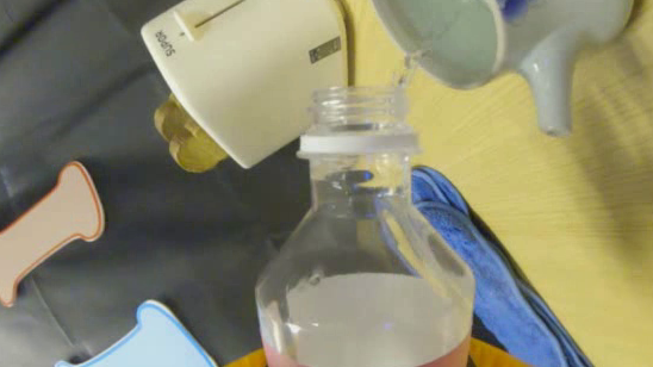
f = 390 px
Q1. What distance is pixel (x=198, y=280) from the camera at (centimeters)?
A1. roughly 49.7 cm

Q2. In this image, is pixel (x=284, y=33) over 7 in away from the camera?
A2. yes

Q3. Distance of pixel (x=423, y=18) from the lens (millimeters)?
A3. roughly 122 mm

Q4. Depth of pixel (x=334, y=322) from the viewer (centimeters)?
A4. roughly 8.8 cm

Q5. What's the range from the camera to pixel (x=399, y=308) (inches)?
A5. roughly 3.5 in

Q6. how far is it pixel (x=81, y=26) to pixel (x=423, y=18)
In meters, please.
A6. roughly 0.443 m

